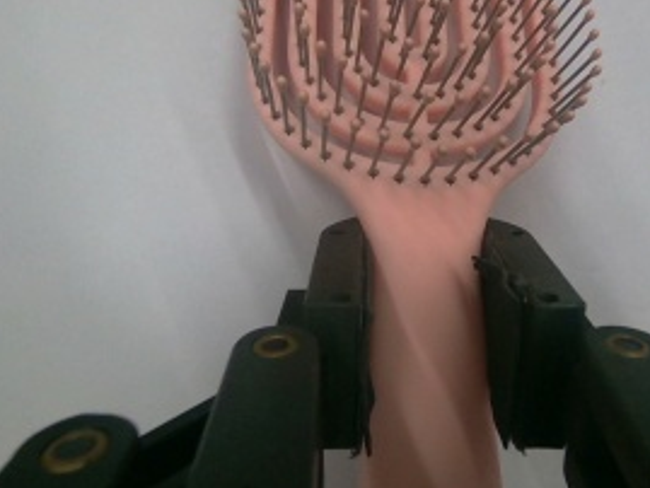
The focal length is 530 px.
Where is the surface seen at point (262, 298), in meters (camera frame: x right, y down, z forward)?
(-0.014, 0.012, 0.121)

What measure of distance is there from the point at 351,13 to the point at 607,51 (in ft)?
0.283

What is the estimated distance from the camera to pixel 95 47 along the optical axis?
5.04 inches

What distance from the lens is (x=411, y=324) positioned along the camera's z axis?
0.087 m

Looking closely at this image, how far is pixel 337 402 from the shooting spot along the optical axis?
0.074 m

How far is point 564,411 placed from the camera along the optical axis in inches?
2.88

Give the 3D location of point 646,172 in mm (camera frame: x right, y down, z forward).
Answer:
(85, -19, 130)

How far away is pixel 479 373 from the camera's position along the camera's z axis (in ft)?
0.285

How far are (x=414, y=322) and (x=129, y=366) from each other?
0.066m

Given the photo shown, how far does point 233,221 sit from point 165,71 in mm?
40

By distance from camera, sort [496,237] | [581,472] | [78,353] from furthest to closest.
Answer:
[78,353] → [496,237] → [581,472]

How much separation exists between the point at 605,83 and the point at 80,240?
0.446 feet

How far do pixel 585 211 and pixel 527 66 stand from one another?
51 millimetres

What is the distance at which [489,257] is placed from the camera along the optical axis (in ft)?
0.283

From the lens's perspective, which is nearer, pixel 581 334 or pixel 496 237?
pixel 581 334

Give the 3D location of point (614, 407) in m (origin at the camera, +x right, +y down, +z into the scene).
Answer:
(0.033, 0.019, 0.057)

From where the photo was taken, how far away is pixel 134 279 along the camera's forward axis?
0.121m

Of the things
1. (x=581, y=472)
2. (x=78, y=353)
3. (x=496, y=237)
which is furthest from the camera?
(x=78, y=353)

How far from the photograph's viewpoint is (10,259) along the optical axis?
12.0 cm

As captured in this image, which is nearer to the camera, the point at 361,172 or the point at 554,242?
the point at 361,172

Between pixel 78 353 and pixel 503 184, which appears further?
pixel 78 353

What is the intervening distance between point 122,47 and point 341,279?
87mm

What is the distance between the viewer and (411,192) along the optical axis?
0.091m
